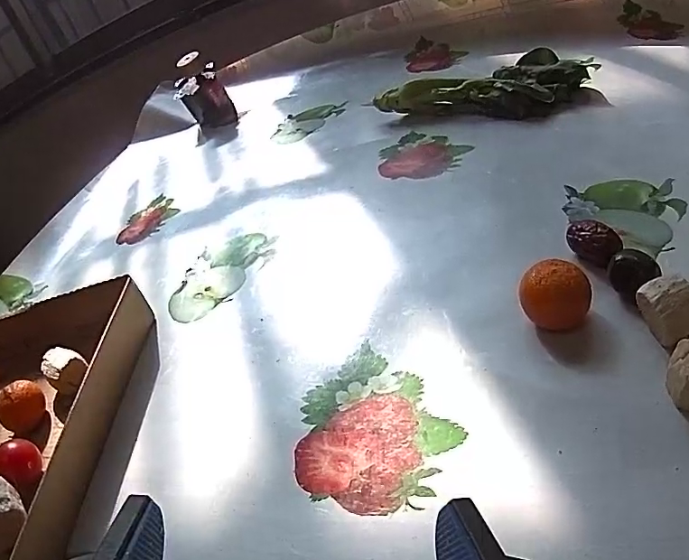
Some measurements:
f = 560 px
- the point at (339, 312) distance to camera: 30.1 cm
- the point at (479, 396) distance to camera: 22.8 cm
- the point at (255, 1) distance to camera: 124.3 cm
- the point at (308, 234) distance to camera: 37.8 cm
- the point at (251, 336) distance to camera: 31.1 cm
